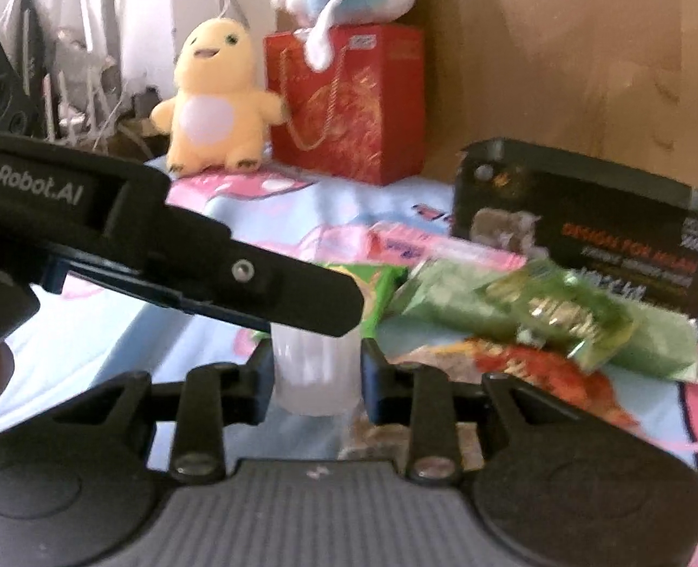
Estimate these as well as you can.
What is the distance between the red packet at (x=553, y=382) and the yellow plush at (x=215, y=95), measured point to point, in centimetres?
47.6 cm
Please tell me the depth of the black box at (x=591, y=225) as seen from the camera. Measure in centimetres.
21.5 cm
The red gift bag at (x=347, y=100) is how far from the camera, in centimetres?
43.6 cm
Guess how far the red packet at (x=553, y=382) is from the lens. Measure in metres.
0.163 m
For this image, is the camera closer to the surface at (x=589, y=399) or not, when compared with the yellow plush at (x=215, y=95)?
Yes
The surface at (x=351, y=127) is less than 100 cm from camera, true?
Yes
